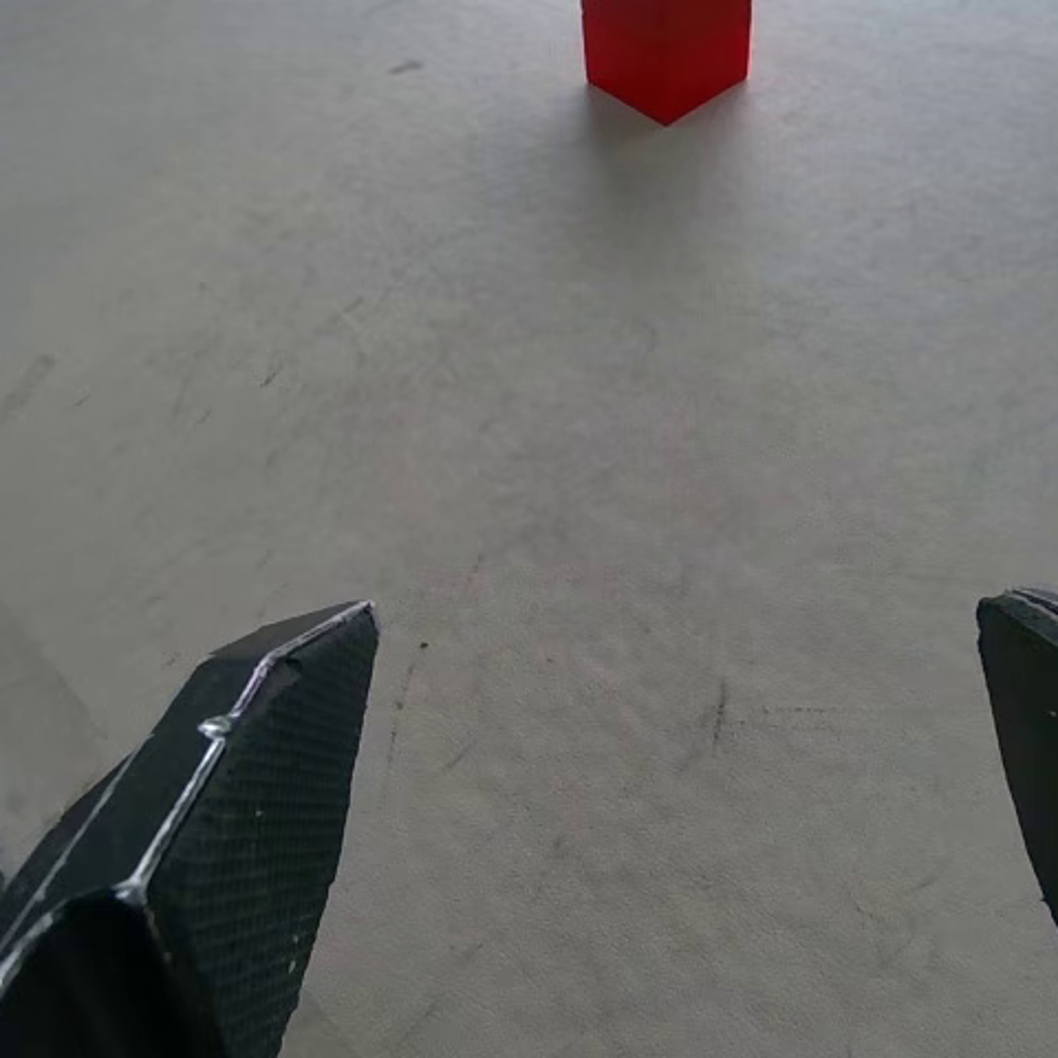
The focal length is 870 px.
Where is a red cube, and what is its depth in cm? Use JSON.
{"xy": [666, 51], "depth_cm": 21.2}
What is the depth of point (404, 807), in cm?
13.3
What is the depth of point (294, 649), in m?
0.082
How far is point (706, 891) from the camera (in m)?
0.123
